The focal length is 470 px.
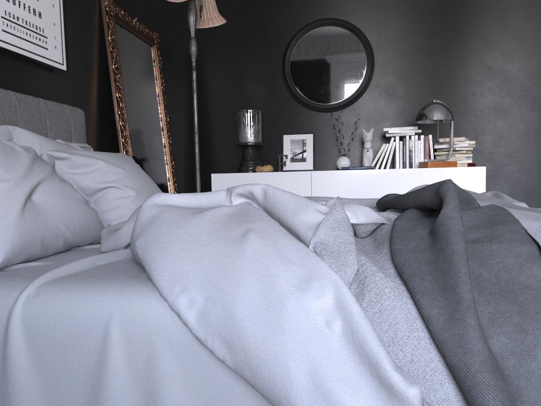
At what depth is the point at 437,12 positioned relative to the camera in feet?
14.8

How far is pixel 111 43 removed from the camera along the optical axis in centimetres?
346

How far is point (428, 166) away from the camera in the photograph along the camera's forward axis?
4.02m

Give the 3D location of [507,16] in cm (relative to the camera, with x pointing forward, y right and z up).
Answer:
(443, 225, 185)

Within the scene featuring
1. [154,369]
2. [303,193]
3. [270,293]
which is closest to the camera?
[270,293]

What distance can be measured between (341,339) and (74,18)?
9.96 feet

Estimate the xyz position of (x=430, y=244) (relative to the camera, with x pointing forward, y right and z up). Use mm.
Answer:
(1080, 369, -74)

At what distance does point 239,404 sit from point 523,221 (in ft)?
2.65

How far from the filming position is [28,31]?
8.48 ft

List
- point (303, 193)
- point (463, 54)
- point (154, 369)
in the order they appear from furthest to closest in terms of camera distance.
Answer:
point (463, 54)
point (303, 193)
point (154, 369)

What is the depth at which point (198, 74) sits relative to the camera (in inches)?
195

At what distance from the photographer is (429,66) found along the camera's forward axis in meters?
4.58

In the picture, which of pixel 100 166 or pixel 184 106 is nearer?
pixel 100 166

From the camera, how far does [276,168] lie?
16.1 feet

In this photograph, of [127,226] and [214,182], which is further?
[214,182]

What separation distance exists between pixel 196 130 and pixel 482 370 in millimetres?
2980

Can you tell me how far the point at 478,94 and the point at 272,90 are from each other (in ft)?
6.60

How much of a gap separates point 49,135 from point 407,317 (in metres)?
2.29

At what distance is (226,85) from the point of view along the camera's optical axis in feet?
16.1

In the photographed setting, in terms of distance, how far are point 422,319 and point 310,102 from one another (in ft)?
13.2

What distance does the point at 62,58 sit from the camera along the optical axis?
2.89 metres

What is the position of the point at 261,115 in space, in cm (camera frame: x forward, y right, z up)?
(488, -10, 101)

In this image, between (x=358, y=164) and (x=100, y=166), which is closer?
(x=100, y=166)
